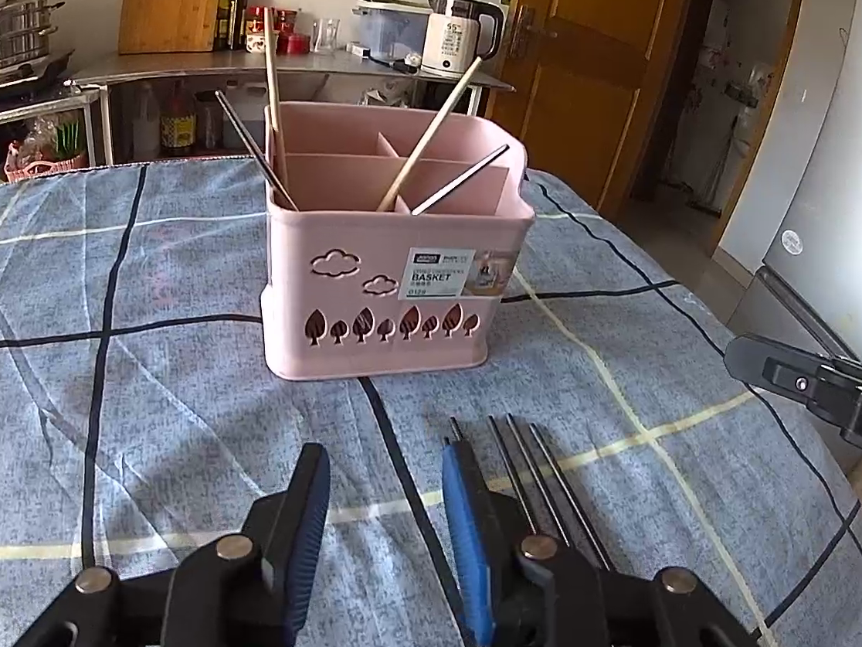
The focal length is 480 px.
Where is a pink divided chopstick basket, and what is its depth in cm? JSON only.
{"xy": [366, 292], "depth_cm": 26.0}
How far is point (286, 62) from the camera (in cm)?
111.0
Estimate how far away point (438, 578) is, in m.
0.20
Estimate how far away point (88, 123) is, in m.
0.91
